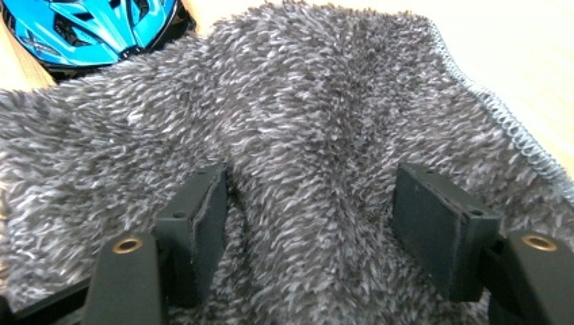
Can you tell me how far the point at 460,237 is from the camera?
6.9 centimetres

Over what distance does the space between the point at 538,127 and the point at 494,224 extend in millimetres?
93

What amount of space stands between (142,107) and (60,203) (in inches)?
1.73

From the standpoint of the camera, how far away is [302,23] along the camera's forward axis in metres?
0.138

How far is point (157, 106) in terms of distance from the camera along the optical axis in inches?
4.49

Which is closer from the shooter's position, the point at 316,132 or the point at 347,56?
the point at 316,132

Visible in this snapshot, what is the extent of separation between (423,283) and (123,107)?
0.121 m

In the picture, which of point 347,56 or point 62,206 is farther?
point 347,56

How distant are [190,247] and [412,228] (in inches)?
2.45

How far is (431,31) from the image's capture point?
147mm

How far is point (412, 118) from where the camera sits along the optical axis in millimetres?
135

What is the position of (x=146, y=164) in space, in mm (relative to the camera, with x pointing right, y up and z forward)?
(-48, -1, 100)

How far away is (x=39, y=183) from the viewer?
8.7cm

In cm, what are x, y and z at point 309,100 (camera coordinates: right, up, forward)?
(1.0, 2.6, 12.4)

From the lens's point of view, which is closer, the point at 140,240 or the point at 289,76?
the point at 140,240

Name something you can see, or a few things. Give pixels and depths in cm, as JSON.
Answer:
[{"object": "grey cloth", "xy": [303, 121], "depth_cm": 12.1}]

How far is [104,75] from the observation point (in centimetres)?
12.1

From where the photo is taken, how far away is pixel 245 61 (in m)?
0.135
